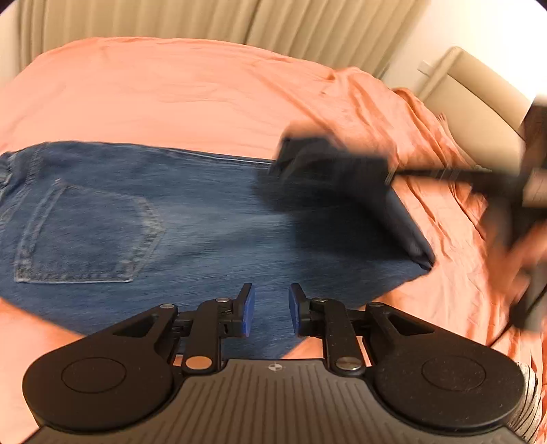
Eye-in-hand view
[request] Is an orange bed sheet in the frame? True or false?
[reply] true
